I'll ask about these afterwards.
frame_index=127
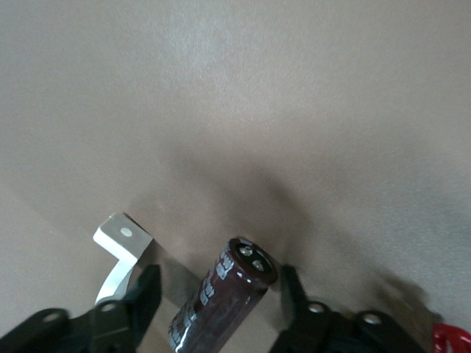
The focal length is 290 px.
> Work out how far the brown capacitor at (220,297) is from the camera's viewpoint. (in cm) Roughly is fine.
13
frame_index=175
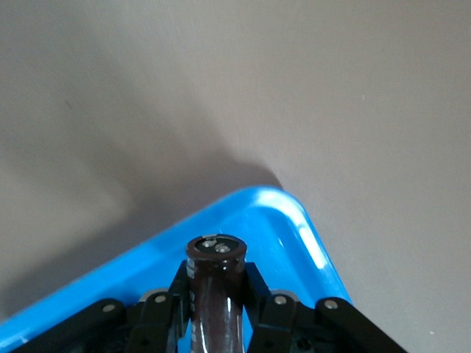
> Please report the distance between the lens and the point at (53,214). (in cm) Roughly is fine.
19
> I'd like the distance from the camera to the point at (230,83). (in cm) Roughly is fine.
18
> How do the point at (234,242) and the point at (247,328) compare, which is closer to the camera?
point at (234,242)
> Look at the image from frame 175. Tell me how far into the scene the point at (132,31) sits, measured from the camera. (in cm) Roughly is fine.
17
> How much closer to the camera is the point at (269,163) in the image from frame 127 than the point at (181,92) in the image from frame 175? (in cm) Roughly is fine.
4
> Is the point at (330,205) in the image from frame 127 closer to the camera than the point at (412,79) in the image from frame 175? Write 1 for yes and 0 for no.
1
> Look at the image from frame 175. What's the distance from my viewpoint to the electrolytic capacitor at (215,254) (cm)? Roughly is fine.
13
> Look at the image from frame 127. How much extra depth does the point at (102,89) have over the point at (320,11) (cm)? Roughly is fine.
2
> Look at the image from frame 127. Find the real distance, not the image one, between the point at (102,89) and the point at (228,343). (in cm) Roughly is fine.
16
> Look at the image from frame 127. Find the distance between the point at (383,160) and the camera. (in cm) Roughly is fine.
14
